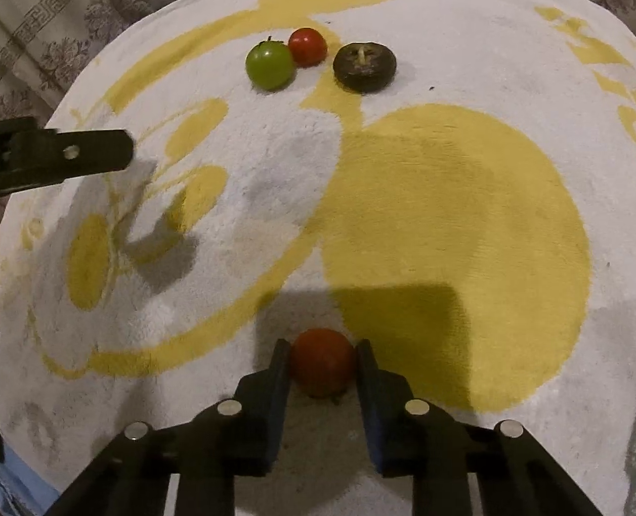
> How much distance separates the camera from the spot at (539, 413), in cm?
That's 9.4 centimeters.
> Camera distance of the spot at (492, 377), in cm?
Somewhere near 10.6 centimeters.
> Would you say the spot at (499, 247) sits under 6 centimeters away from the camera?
no
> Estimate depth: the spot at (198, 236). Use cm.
Roughly 16.2 centimeters from the viewpoint.
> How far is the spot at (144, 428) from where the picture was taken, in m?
Looks like 0.063 meters.
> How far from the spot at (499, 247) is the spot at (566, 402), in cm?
Just about 7.8 centimeters.
